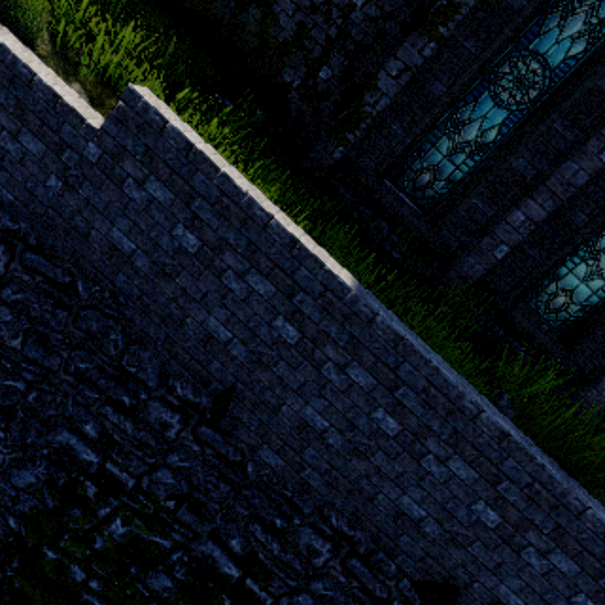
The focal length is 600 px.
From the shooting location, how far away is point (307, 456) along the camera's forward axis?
23.2ft

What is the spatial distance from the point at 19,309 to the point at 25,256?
66cm

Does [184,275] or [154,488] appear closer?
[184,275]

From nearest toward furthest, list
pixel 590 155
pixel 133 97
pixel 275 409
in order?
pixel 133 97, pixel 275 409, pixel 590 155

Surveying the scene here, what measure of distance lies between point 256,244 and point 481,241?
502cm

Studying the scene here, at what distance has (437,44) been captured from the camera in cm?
973

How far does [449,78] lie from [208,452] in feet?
22.5

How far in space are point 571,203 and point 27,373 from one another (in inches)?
334

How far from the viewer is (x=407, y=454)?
22.6 feet

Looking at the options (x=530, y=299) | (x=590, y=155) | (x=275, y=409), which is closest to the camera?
(x=275, y=409)

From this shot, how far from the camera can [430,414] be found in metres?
6.75

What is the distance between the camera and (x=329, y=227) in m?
9.38

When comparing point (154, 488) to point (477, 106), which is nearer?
point (154, 488)

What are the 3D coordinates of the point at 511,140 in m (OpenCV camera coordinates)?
(3.15, -2.47, 10.20)

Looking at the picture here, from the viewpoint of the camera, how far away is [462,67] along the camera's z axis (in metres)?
9.98

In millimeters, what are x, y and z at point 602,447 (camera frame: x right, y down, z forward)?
(3630, 1829, 8027)

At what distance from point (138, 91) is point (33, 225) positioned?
2.01 meters

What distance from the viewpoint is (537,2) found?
959cm

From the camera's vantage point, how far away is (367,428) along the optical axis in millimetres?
6882

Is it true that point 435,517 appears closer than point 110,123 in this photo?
No

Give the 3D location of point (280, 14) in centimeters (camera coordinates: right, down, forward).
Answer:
(-44, -469, 1031)

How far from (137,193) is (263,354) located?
7.51 feet

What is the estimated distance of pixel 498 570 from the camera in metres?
7.07
